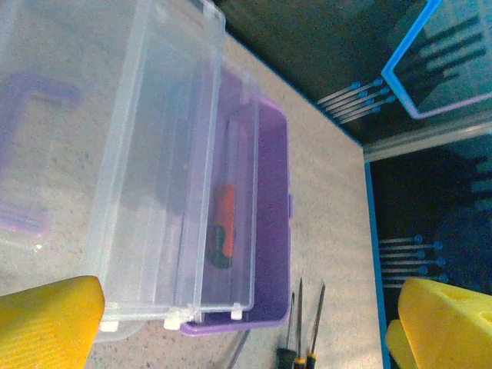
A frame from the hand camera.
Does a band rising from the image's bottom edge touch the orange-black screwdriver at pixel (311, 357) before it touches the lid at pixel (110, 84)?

Yes.

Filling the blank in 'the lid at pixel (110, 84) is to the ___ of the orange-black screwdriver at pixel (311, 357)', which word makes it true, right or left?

Left.

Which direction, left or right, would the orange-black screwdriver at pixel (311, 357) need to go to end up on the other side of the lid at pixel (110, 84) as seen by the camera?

Left.

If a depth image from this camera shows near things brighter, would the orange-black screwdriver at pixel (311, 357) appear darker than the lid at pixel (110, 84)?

Yes.

